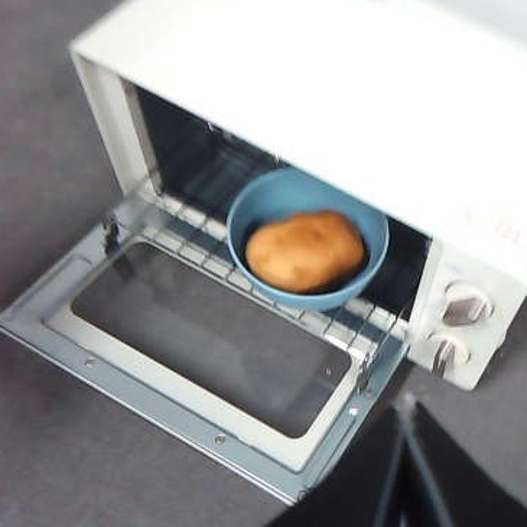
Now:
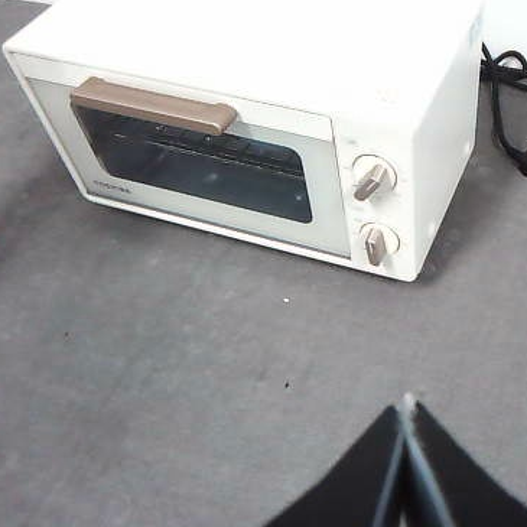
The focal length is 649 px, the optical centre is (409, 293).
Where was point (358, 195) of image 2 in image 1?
[449, 322]
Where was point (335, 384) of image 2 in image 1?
hidden
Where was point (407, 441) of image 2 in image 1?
on the gripper
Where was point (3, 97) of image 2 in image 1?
[45, 37]
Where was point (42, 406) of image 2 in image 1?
[49, 452]
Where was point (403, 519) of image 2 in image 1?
on the gripper
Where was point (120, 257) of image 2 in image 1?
[155, 279]
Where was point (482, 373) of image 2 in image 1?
hidden
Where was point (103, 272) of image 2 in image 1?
[134, 294]
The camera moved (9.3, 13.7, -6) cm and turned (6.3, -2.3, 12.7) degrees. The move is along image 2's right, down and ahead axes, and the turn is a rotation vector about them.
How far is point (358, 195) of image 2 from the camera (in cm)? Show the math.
Same point in image 1: (449, 322)
Lens distortion: small
Corrected for the turn = (449, 322) rotated by (-6.3, 2.3, -12.7) degrees = (489, 381)
Shift in y = 381 − 195 = 186 px
Pixels from centre = 381 − 293 = 88 px
Depth = (focal length × move down − pixels from centre × move ahead) ÷ shift = (649 × 13.7 − 88 × (-6)) ÷ 186 = (8891.3 − (-528)) ÷ 186 = 9419.3 ÷ 186 = 50.6 cm
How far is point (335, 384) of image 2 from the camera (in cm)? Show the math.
Same point in image 1: hidden, so can't triangulate
Estimated depth ≈ 56.4 cm
